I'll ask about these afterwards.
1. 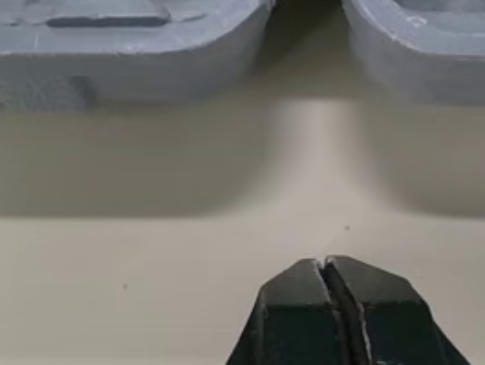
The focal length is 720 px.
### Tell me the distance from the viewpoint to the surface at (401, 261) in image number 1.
The camera is 4.1 inches from the surface at (401, 261) in image number 1.

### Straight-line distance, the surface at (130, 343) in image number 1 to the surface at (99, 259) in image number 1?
It comes to 0.5 inches.

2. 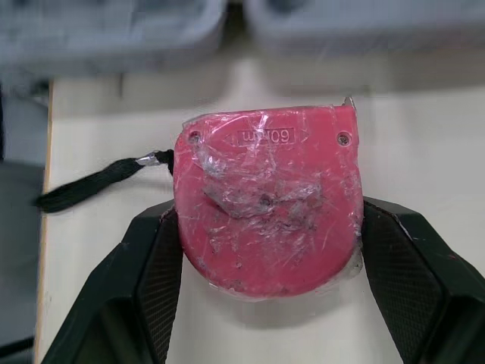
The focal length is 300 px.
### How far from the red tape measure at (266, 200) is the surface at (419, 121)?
Roughly 3.1 inches in a straight line.

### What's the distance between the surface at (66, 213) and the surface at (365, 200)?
Best guess: 4.3 inches.

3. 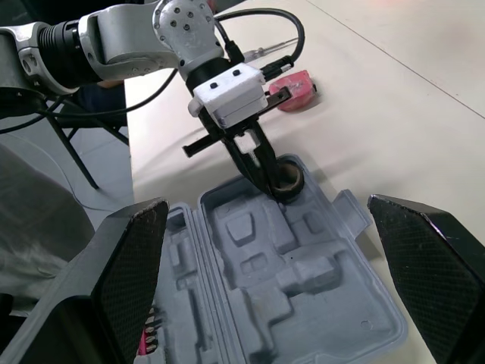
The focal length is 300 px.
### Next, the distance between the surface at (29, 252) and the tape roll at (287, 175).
About 26.6 inches apart.

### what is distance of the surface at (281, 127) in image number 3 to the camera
15.1 inches, roughly.

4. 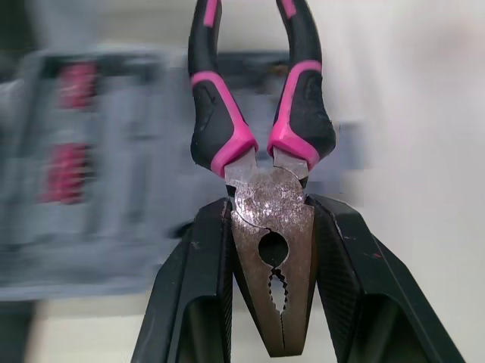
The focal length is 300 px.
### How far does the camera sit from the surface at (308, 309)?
Around 3.2 inches.

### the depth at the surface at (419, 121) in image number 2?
4.6 inches from the camera.

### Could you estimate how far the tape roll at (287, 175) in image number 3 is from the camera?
About 12.2 inches from the camera.

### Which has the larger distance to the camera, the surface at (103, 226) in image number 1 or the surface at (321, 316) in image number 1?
Probably the surface at (103, 226) in image number 1.

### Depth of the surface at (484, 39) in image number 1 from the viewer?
I'd say 3.6 inches.

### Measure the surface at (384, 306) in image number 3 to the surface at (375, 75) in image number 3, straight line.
Roughly 12.0 inches in a straight line.

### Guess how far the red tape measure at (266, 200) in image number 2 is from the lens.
Estimated at 3.4 inches.

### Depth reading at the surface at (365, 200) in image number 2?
3.8 inches from the camera.

